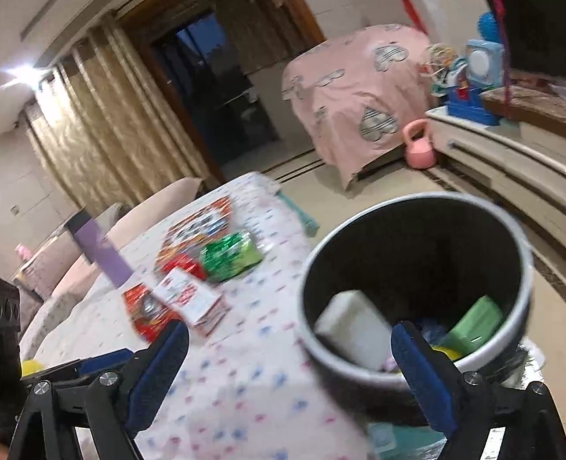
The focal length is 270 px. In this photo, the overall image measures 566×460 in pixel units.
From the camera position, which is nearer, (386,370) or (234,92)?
(386,370)

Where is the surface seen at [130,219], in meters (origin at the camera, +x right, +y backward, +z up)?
(-1.164, -1.839, 0.092)

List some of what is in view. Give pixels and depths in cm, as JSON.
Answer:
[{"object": "white block", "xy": [353, 332], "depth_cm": 22.0}, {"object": "white-rimmed round bin", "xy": [520, 248], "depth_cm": 14.1}]

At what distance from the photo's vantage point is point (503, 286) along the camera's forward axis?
17.4cm

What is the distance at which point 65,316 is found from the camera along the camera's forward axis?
133.6 centimetres

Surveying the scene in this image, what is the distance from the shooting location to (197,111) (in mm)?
3290

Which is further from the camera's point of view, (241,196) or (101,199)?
(101,199)

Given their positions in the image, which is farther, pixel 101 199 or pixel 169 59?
pixel 169 59

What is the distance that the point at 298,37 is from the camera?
9.364ft

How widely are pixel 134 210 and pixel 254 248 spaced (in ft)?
6.87

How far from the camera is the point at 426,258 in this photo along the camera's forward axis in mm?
281

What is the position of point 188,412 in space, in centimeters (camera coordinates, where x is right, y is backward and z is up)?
(-9.0, -19.9, -16.9)

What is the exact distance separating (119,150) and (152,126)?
41.8 centimetres

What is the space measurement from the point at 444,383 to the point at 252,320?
0.742 feet

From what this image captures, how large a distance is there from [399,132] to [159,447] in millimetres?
1483

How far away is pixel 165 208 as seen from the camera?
170.0cm

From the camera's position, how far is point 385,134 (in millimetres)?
1269

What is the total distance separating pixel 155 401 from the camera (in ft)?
0.23
